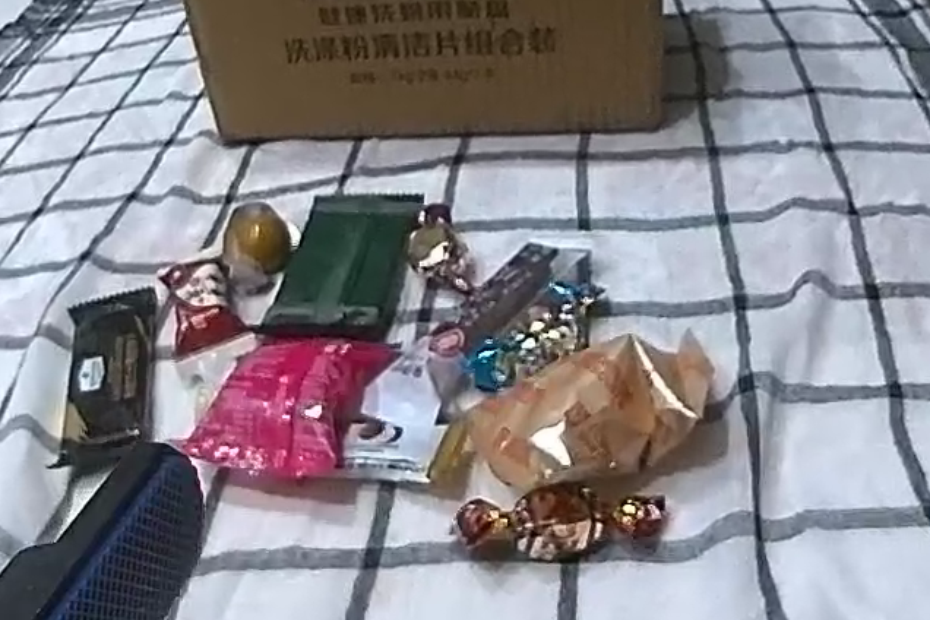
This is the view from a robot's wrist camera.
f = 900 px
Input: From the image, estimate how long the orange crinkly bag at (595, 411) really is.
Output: I'd put the orange crinkly bag at (595, 411) at 79 mm.
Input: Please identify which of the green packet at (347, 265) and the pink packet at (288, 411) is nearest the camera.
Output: The pink packet is closer.
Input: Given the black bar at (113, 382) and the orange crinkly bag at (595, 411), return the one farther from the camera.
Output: The black bar is deeper.
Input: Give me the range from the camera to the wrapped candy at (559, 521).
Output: Approximately 245 mm.
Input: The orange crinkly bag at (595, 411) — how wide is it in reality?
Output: About 40 mm.
